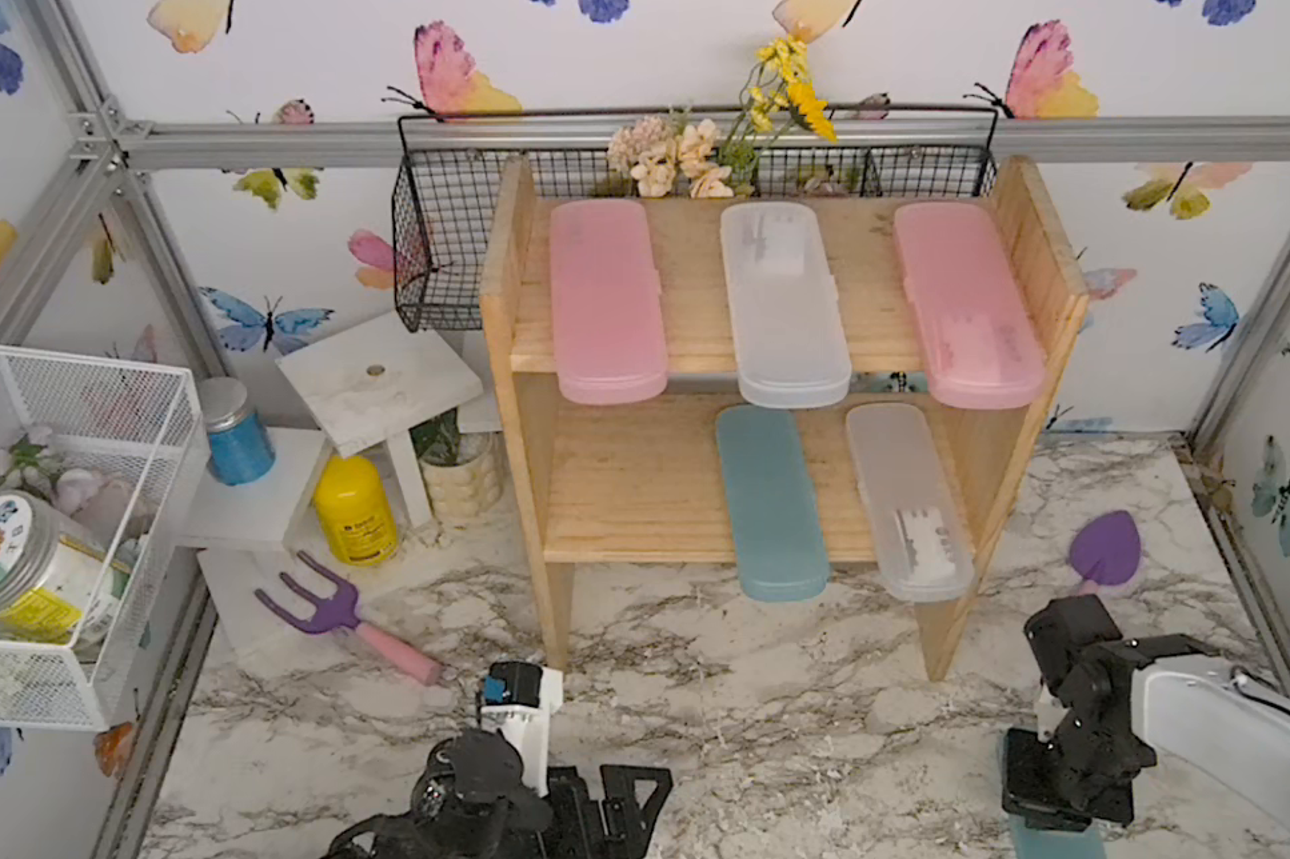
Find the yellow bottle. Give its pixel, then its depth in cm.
(354, 516), 103.5 cm
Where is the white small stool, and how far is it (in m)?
(375, 382), 0.973 m
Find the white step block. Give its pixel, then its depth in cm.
(236, 531), 96.7 cm
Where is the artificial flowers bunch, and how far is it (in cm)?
(659, 158), 83.9 cm
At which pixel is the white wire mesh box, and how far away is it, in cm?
(15, 576), 63.4 cm
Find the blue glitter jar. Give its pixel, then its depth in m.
(240, 447), 0.962 m
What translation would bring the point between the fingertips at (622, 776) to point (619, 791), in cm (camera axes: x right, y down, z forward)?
0.4, -1.4, -9.8
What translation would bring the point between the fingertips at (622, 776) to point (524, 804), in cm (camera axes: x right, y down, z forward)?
-4.8, -2.7, -18.3
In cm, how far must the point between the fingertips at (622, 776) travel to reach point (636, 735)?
21.2
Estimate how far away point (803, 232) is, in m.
0.759
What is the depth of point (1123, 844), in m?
0.914
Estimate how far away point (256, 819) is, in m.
0.928
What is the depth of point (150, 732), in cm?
103.9
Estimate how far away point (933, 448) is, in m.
0.919
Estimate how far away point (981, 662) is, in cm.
103.6
